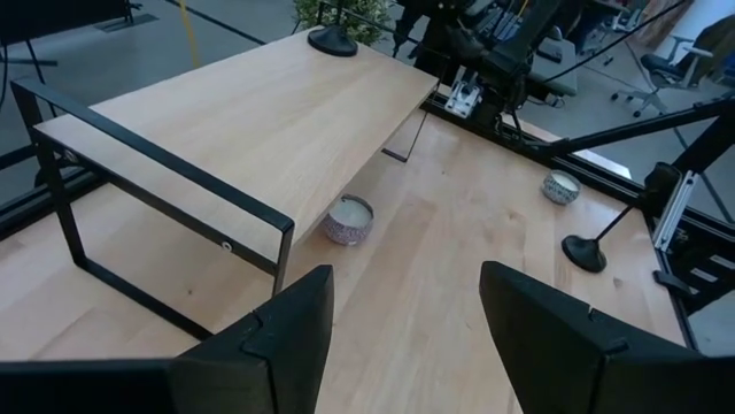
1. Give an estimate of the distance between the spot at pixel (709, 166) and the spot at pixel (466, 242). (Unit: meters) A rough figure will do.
0.49 m.
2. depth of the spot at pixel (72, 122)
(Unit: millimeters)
262 mm.
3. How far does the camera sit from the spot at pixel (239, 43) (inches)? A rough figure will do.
105 in.
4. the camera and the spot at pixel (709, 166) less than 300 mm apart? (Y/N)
N.
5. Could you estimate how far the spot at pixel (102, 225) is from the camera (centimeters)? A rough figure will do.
37 cm.
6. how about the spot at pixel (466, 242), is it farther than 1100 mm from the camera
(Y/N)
N.
